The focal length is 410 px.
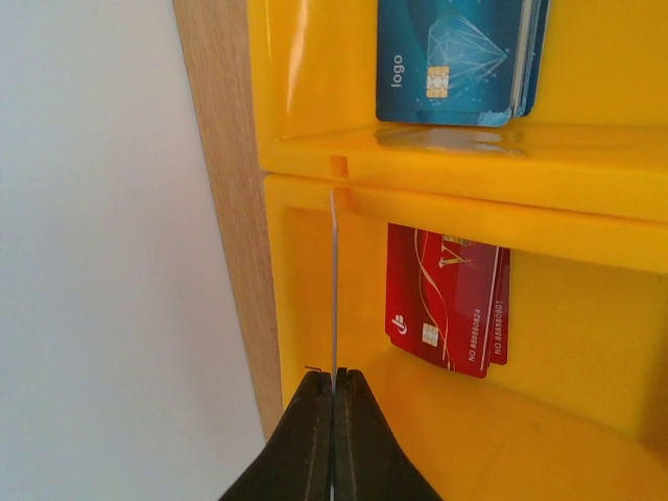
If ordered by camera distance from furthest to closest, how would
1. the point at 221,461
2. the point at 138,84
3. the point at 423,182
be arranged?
the point at 221,461 → the point at 138,84 → the point at 423,182

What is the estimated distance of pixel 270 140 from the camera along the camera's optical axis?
13.7 cm

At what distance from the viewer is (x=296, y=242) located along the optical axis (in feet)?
0.485

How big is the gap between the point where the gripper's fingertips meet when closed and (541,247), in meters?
0.060

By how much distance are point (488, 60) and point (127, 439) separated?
11.39 inches

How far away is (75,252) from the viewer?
22.5cm

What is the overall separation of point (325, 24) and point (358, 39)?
19 millimetres

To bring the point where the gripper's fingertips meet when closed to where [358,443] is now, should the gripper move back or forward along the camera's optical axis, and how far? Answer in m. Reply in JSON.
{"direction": "back", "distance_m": 0.032}

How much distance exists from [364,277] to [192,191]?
148mm

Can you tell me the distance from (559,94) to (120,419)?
0.290 m

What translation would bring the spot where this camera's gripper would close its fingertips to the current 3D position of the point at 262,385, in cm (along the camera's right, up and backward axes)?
(-5.6, -7.9, -23.8)

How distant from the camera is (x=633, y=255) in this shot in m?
0.084

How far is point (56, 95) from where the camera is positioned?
0.211 metres

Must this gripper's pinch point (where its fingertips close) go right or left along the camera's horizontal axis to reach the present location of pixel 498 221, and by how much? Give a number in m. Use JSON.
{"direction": "right", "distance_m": 0.040}

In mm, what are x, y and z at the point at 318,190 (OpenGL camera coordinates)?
(-4, 18, -129)

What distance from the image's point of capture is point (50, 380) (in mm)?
221

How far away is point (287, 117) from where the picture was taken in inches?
5.42

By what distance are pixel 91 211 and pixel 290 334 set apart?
14.9cm

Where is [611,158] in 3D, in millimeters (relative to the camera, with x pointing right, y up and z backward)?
(63, 20, -91)

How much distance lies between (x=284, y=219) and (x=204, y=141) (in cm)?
16.6

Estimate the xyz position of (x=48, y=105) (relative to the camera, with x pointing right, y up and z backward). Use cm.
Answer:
(-14.6, 7.3, -20.9)

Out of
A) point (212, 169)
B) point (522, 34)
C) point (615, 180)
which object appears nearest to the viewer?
point (615, 180)

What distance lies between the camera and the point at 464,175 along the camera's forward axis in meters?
0.101

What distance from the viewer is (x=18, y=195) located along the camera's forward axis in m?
0.202

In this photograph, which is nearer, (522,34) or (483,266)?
(522,34)

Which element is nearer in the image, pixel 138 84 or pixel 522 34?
pixel 522 34

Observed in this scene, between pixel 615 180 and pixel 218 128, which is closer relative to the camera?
pixel 615 180
